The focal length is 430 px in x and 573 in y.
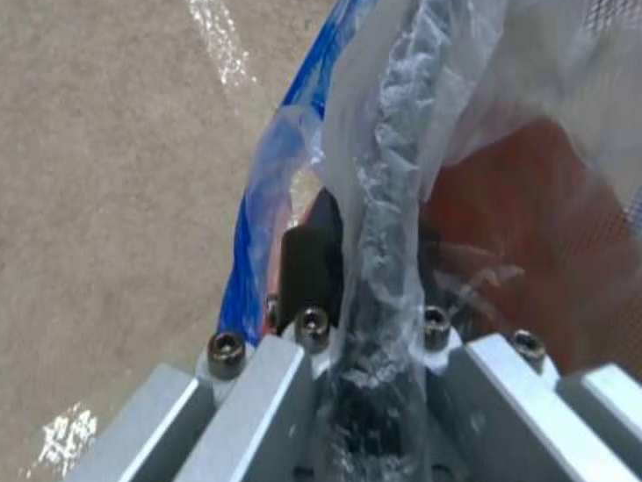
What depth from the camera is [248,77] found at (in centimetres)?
48.6

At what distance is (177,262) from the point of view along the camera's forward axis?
412 millimetres

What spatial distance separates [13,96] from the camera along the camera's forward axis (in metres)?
0.408

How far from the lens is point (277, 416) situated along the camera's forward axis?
0.077 metres

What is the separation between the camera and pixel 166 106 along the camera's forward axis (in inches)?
17.68

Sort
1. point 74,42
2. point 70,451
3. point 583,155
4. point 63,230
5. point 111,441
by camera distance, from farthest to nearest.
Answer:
point 74,42 > point 63,230 > point 70,451 > point 583,155 > point 111,441

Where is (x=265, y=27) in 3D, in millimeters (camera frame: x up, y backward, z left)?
(193, -510, 66)

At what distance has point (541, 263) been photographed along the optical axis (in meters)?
0.201

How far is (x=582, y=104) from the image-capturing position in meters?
0.177

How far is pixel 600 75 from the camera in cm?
17.0

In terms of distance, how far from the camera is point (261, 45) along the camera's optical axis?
0.502 meters

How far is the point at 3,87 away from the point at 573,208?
0.486m

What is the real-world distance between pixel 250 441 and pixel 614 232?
17.9cm

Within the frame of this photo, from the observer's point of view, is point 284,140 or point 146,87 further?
point 146,87

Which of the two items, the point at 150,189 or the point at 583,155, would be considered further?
the point at 150,189

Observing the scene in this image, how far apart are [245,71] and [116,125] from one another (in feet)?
0.483

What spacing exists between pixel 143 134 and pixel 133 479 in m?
0.413

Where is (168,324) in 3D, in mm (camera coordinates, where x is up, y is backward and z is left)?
(-58, -396, 141)

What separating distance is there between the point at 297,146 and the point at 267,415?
0.281 ft

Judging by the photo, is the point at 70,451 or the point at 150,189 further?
the point at 150,189

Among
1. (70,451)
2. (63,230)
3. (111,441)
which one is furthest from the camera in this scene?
(63,230)

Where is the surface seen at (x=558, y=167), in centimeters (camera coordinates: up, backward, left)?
(2.4, -18.8, -10.2)

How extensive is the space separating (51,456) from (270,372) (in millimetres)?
356
